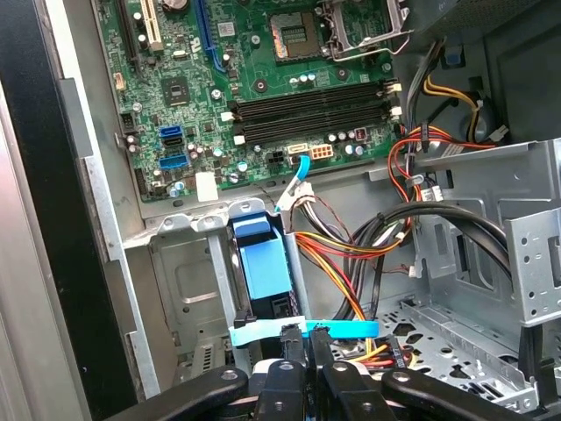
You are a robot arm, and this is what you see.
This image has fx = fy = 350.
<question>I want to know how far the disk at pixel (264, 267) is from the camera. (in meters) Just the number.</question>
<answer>0.17</answer>
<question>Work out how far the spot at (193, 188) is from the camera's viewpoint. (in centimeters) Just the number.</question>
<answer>30</answer>
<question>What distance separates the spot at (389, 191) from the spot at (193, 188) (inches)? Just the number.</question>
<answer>7</answer>
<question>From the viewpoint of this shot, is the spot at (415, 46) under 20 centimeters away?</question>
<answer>No</answer>
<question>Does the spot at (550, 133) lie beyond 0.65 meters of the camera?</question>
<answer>No</answer>
